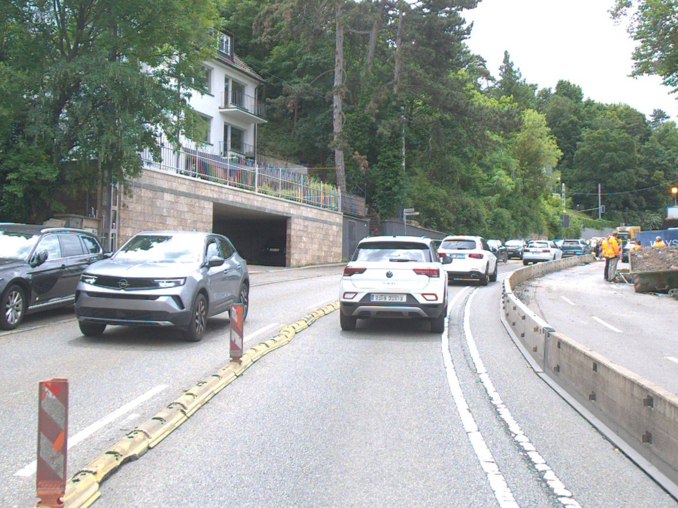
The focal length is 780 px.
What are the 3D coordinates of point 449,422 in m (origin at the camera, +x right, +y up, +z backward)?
(0.96, -1.39, -6.79)

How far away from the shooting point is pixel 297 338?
1205 centimetres

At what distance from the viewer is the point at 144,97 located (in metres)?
20.5

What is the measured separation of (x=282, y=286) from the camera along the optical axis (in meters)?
23.7

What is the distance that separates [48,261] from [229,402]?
6.54 metres

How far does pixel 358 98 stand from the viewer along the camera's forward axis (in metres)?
52.5

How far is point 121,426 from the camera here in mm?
6265

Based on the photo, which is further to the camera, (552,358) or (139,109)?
(139,109)

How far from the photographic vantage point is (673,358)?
34.7ft

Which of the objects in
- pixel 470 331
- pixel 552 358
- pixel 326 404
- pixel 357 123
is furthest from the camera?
pixel 357 123

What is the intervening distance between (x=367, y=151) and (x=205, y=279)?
38206mm

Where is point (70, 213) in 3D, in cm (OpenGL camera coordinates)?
(-841, 122, -2463)

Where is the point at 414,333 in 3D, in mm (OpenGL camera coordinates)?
(1259, -1259, -13057)

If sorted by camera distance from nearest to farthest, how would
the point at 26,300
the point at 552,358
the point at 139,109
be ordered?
the point at 552,358 < the point at 26,300 < the point at 139,109

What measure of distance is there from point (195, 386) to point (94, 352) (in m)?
2.54

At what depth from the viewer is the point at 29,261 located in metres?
12.1

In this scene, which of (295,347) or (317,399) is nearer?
(317,399)

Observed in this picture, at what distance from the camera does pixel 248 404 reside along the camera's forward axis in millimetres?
7268

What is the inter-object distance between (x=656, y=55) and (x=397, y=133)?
23398 mm

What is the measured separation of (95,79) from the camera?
62.5 feet

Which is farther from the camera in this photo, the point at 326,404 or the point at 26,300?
the point at 26,300

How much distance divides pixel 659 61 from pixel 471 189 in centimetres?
3798

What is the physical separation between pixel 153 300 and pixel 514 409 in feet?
19.4
